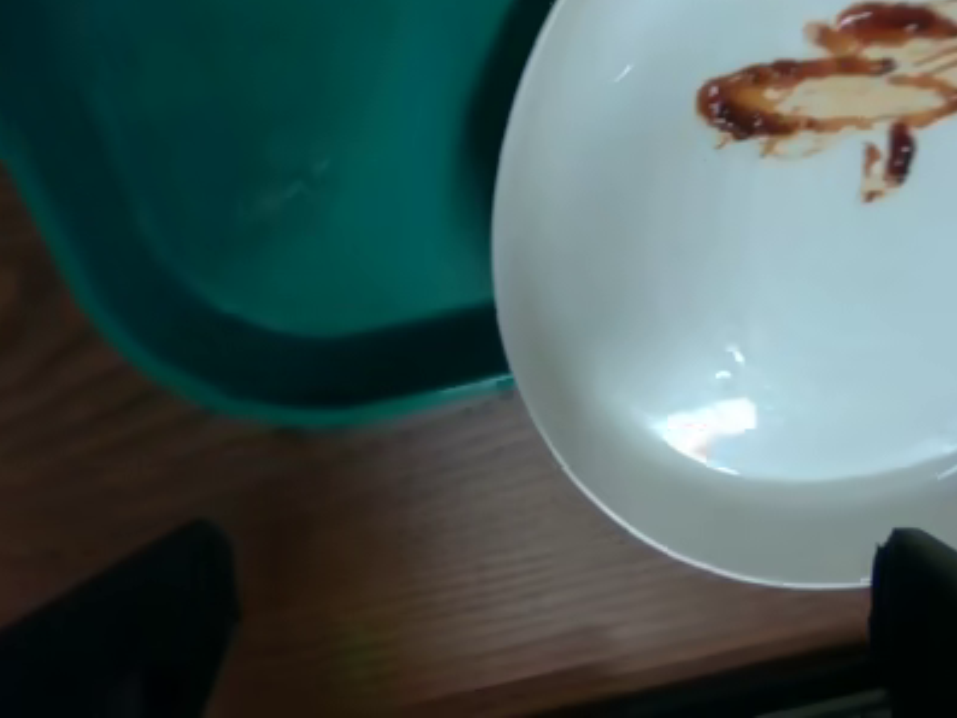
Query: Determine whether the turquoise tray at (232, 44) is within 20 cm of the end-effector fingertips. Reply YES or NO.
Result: YES
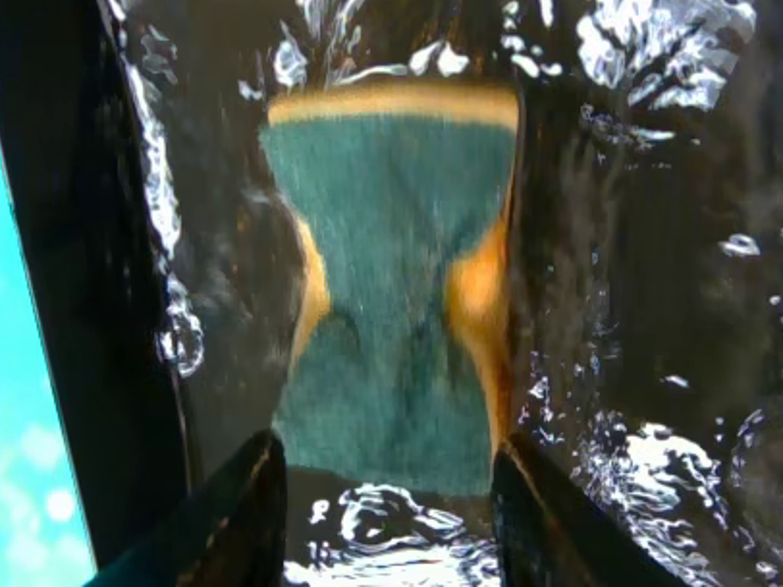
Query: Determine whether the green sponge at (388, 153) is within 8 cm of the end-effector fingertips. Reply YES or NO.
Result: YES
